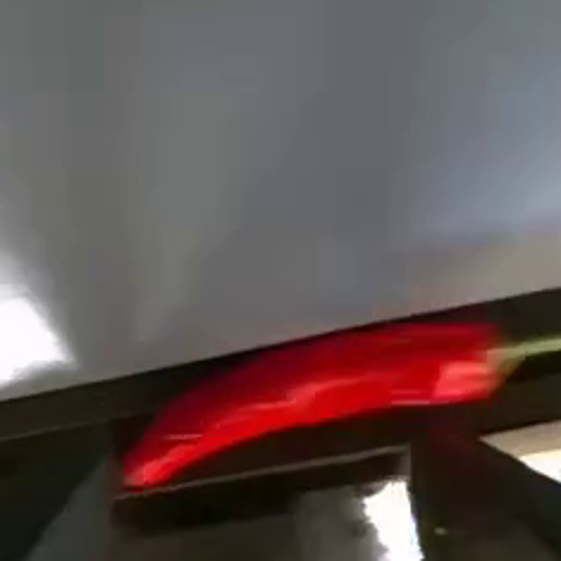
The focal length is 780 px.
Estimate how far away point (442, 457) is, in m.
0.09
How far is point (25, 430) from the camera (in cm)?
11.1
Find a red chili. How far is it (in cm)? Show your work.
Location: (321, 380)
Endpoints: (140, 437), (498, 342)
Apparent span = sqrt((498 - 140)**2 + (437 - 342)**2) = 370 px
Actual span ~ 4.8 cm
Distance from the camera = focal length * actual span / apparent span = 780 * 4.8 / 370 = 10.1 cm
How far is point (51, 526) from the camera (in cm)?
7.3
